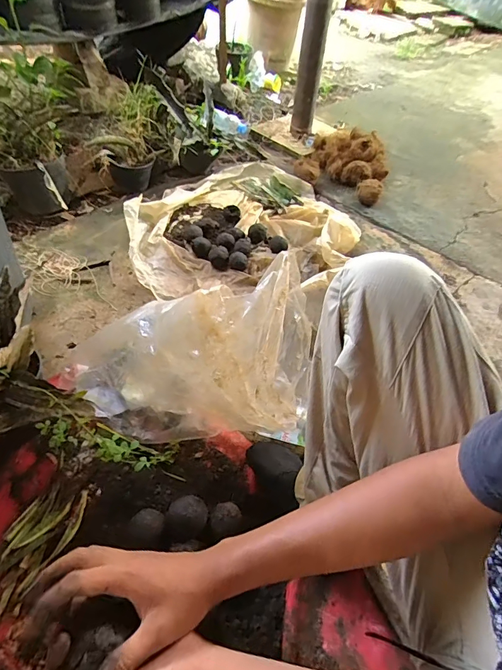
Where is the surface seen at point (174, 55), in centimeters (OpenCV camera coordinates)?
(-34.6, -126.3, 177.7)

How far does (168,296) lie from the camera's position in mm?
951

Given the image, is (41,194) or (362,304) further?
(41,194)

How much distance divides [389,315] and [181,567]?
0.30 m

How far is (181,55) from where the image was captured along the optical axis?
180.0 centimetres

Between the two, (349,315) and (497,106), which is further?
(497,106)

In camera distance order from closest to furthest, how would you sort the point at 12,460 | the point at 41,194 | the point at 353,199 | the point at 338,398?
the point at 338,398
the point at 12,460
the point at 41,194
the point at 353,199

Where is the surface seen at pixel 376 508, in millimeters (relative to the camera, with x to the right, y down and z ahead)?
(109, 150, 341)

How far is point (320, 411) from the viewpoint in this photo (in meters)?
0.52

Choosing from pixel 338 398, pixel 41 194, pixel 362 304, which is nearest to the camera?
pixel 362 304

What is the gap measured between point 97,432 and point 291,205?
2.973 feet

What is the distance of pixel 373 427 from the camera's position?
0.41m

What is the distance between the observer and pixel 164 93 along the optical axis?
1.21 m

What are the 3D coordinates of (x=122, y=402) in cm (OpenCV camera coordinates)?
(-24.3, 12.8, 74.0)

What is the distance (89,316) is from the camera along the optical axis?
2.965ft

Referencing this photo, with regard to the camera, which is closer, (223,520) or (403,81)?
(223,520)

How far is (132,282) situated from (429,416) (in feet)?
2.56

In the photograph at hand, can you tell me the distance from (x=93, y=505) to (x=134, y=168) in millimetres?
990

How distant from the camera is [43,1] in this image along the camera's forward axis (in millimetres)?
1176

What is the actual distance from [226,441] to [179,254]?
546mm

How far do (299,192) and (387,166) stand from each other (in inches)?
14.50

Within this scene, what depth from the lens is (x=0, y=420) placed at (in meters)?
0.62

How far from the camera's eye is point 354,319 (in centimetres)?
40.9
